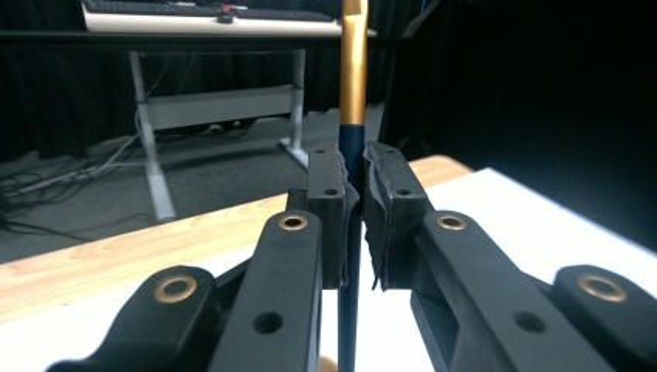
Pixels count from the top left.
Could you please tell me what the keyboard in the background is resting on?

A white-edged desk

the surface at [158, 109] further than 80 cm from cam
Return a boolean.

True

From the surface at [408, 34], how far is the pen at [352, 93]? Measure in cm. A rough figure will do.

135 cm

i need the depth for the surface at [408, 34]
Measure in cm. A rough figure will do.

128 cm

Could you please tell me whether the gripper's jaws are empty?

No, they aren't.

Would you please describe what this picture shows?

A black gripper holds a slim, dark blue and gold stick-like object upright over a table with a white surface and a wooden edge, with another desk and dark curtains in the background.

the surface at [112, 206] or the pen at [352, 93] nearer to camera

The pen at [352, 93]

